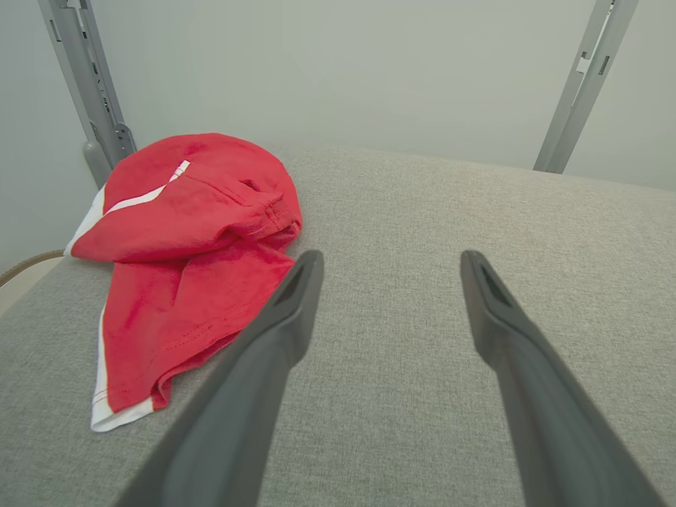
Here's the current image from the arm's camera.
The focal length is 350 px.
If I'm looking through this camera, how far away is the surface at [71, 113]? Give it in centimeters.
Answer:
67.8cm
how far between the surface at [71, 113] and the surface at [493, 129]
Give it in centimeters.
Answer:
83.9cm
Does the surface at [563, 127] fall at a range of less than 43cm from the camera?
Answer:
no
